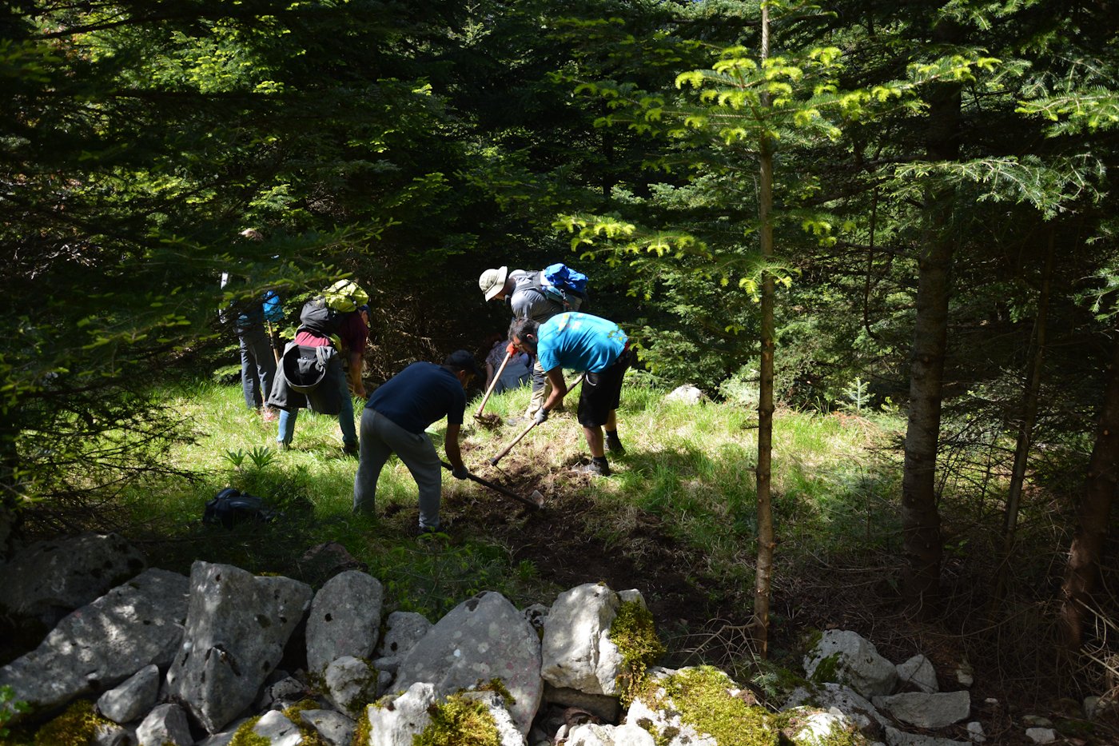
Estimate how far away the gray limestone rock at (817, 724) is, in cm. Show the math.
Edge pixels: (784, 729), (855, 729)
Physical span ~ 35.7 cm
Span in the image = 855 - 784 = 71 px
Focal length ~ 760 px
Depth = focal length * physical span / span in the image = 760 * 35.7 / 71 = 382.1 cm
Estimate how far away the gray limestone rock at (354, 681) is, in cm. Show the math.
Edge pixels: (349, 655), (349, 714)
Physical span ~ 29.2 cm
Span in the image = 714 - 655 = 59 px
Depth = focal length * physical span / span in the image = 760 * 29.2 / 59 = 376.1 cm
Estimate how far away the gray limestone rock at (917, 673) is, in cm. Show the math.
Edge pixels: (897, 673), (936, 673)
Physical span ~ 24.0 cm
Span in the image = 936 - 897 = 39 px
Depth = focal length * physical span / span in the image = 760 * 24.0 / 39 = 467.7 cm
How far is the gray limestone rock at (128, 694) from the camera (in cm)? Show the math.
Edge pixels: (97, 711), (159, 672)
Physical span ~ 34.7 cm
Span in the image = sqrt((159 - 97)**2 + (711 - 672)**2) = 73 px
Depth = focal length * physical span / span in the image = 760 * 34.7 / 73 = 361.3 cm
